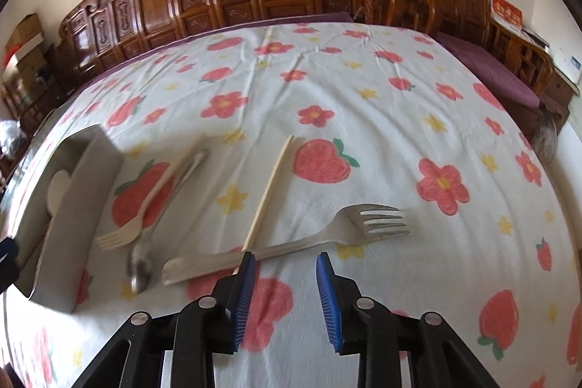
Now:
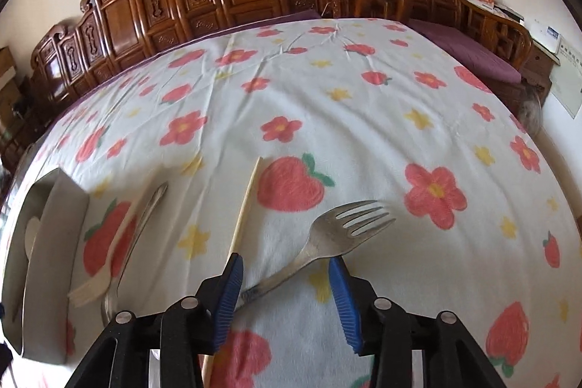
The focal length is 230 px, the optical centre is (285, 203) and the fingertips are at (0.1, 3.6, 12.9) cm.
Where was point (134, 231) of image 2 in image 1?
[172, 188]
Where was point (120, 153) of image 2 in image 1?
[158, 120]
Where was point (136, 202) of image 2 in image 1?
[176, 163]
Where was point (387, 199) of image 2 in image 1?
[401, 184]
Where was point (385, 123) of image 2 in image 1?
[406, 123]
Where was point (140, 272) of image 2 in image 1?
[174, 225]
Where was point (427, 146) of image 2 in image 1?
[439, 147]
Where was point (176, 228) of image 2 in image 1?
[215, 188]
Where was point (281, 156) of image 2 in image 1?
[315, 138]
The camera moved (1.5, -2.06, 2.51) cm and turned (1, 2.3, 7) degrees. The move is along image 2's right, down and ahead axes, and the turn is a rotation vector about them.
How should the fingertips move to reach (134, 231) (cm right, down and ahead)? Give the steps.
In image 1: (172, 188)
Lens distortion: too large to triangulate
Estimated depth ≈ 15.9 cm
Right of the camera ≈ -12.5 cm
Down from the camera ≈ 2.3 cm
From the fingertips = (right, down, depth) − fingertips = (-12.5, 2.3, 15.9) − (0.1, 3.6, 12.9) = (-12.6, -1.3, 3.0) cm
Between the fingers? no
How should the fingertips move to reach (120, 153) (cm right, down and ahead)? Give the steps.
In image 1: (158, 120)
Lens distortion: too large to triangulate
Estimated depth ≈ 22.3 cm
Right of the camera ≈ -20.3 cm
Down from the camera ≈ -6.1 cm
From the fingertips = (right, down, depth) − fingertips = (-20.3, -6.1, 22.3) − (0.1, 3.6, 12.9) = (-20.4, -9.7, 9.4) cm
Between the fingers? no
